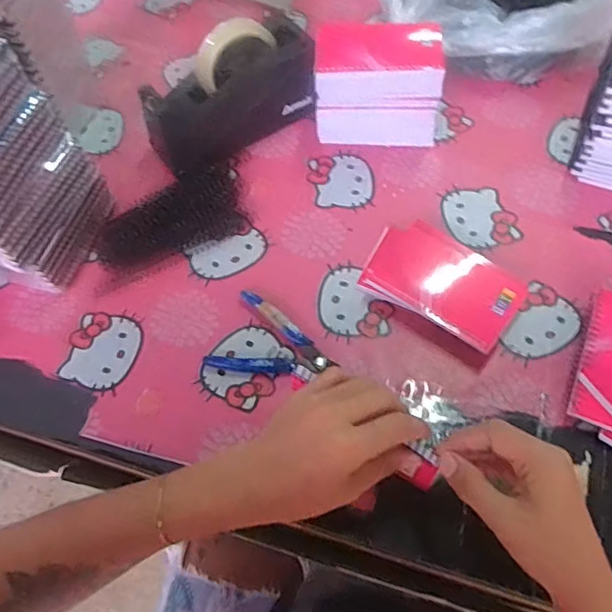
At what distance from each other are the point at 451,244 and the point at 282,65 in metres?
0.280

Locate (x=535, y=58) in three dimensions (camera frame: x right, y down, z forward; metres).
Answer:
(0.272, -0.294, 0.675)

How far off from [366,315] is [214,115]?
0.288 m

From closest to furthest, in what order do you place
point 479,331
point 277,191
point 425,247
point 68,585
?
1. point 68,585
2. point 479,331
3. point 425,247
4. point 277,191

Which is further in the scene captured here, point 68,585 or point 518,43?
point 518,43

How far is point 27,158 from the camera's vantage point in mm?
504

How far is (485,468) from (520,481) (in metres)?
0.023

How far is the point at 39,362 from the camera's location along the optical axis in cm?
55.7

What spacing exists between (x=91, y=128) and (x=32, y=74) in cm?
10.3

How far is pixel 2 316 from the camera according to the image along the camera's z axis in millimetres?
587

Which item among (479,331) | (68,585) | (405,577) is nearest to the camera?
(68,585)

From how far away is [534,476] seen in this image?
369 mm

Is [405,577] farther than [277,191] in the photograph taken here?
No

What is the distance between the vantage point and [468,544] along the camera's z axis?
1.495 ft

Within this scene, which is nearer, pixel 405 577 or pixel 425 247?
pixel 405 577

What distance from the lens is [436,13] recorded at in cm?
67.9

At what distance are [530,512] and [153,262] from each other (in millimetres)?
428

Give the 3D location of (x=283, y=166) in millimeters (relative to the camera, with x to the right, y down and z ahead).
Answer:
(-26, -163, 663)

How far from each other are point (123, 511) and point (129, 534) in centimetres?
1.6

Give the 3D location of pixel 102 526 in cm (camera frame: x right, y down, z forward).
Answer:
(-14.0, 15.2, 39.1)

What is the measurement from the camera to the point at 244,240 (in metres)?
0.613

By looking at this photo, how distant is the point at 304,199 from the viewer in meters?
0.639

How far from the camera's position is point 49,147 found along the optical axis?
53.0cm
